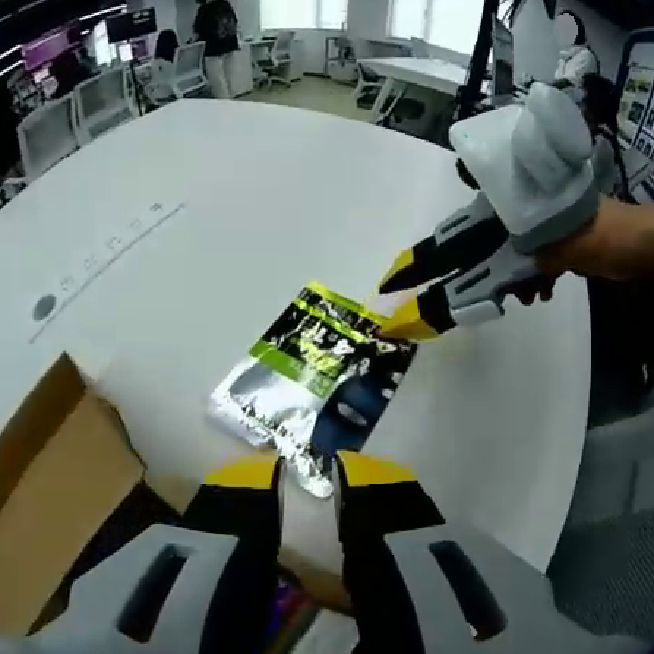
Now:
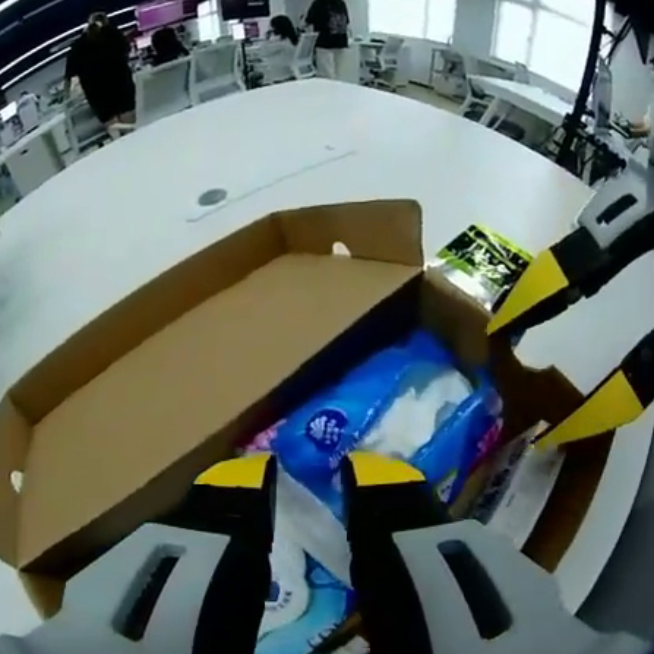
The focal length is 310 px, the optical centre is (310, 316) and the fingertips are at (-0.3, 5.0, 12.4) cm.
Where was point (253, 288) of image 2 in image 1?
[61, 447]
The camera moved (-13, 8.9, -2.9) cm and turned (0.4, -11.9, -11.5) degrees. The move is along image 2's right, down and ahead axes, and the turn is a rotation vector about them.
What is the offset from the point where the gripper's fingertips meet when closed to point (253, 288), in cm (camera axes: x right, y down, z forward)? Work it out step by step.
Same point in image 1: (61, 447)
Lens distortion: too large to triangulate
Depth ≈ 23.0 cm
Right of the camera = (x − centre x) × depth / focal length = (253 − 310) × 23.0 / 310 = -4.2 cm
Down from the camera = (y − centre y) × depth / focal length = (288 − 316) × 23.0 / 310 = -2.1 cm
Offset = (right, down, depth) − fingertips = (-4.2, -2.1, 23.0) − (-0.3, 5.0, 12.4) = (-3.9, -7.1, 10.6) cm
Would closing now pinch that exact spot? no
